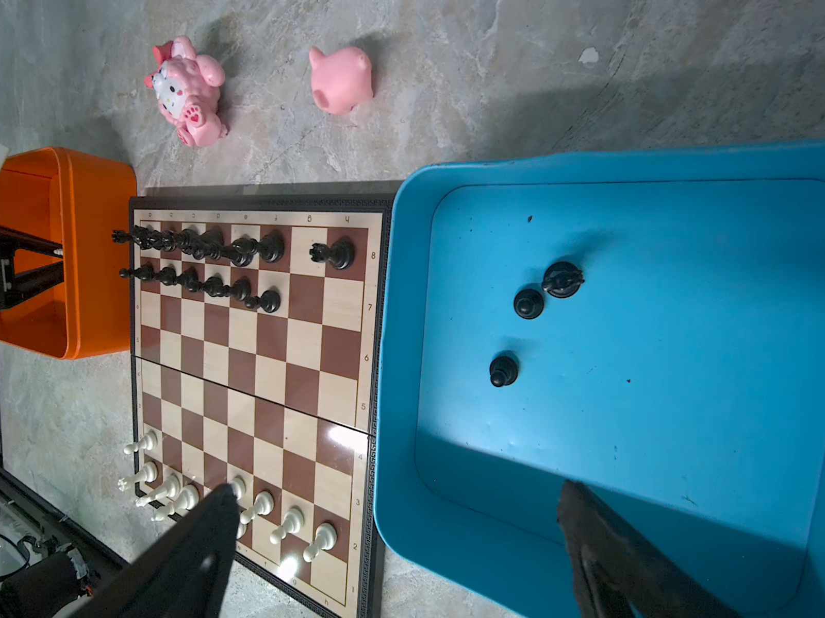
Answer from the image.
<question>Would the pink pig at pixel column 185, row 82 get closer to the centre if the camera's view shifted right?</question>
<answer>No</answer>
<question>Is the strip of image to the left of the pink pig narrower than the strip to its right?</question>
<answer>Yes</answer>
